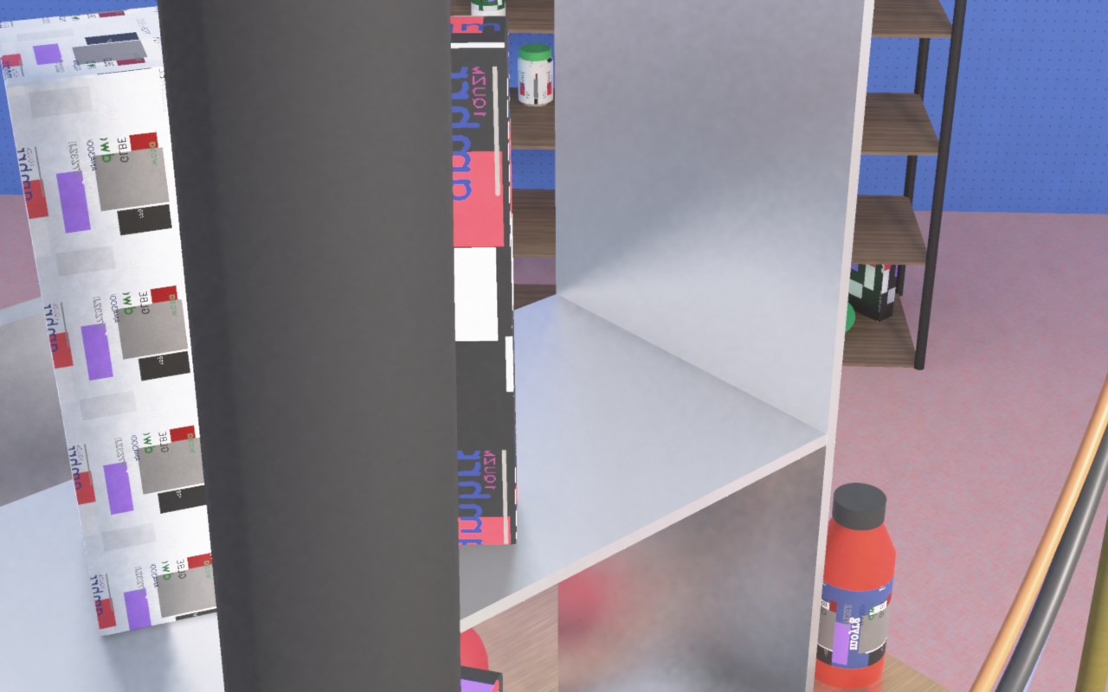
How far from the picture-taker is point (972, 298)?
9.913ft

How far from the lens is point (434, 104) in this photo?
0.367m

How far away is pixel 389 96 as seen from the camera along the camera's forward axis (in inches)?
13.96

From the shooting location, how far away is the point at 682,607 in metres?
0.822

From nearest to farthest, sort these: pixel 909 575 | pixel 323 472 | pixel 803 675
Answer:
pixel 323 472 < pixel 803 675 < pixel 909 575

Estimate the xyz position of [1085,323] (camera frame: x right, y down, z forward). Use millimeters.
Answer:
(954, -40, 2931)

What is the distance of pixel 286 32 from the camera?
340 mm

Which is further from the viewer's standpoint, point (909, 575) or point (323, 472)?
point (909, 575)

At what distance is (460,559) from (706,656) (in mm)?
239

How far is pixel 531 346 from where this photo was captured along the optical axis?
0.772 metres

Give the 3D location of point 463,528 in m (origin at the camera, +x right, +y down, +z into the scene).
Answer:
(-0.035, 0.070, 0.625)

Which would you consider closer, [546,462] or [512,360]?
[512,360]

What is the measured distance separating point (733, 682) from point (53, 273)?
0.428 meters

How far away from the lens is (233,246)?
36.6 cm

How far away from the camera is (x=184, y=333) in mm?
539

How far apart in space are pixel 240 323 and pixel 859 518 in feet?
1.999

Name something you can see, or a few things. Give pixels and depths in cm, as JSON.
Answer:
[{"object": "bottle", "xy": [855, 589], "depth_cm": 93.6}]

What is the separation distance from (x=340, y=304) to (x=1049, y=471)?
90.04 inches
